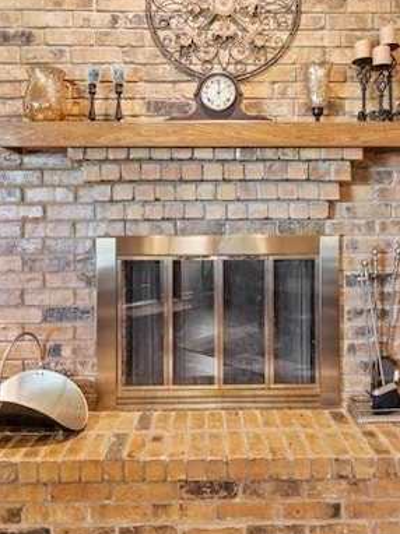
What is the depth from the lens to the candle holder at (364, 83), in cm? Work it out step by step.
Edge pixels: (361, 57), (366, 121)
Real size across the line of sight ≈ 29.1 cm
Apparent size = √((366 − 361)² + (121 − 57)²) = 64 px
Focal length ≈ 540 px
Distance = focal length × real size ÷ apparent size = 540 × 29.1 ÷ 64 = 245.5 cm
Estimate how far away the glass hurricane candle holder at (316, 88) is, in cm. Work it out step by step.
Edge pixels: (318, 62), (318, 121)
Real size across the line of sight ≈ 26.3 cm
Apparent size = 121 − 62 = 59 px
Distance = focal length × real size ÷ apparent size = 540 × 26.3 ÷ 59 = 240.7 cm
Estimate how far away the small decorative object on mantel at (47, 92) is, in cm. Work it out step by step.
Edge pixels: (44, 64), (44, 121)
Real size across the line of sight ≈ 24.9 cm
Apparent size = 121 − 64 = 57 px
Distance = focal length × real size ÷ apparent size = 540 × 24.9 ÷ 57 = 235.9 cm
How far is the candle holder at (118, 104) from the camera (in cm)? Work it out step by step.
Edge pixels: (119, 83), (119, 122)
Real size across the line of sight ≈ 17.6 cm
Apparent size = 122 − 83 = 39 px
Distance = focal length × real size ÷ apparent size = 540 × 17.6 ÷ 39 = 243.7 cm
